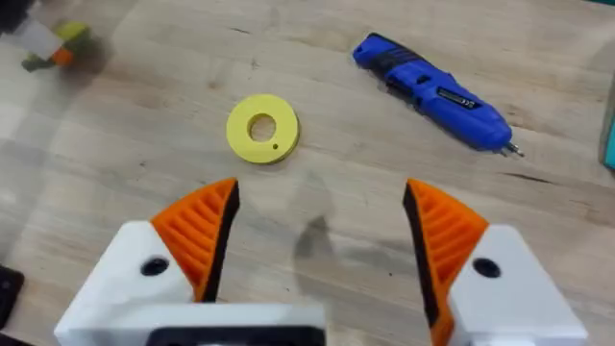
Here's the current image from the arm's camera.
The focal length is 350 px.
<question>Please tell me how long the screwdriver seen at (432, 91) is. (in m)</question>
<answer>0.227 metres</answer>
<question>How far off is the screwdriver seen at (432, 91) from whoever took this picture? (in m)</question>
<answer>0.399 metres</answer>
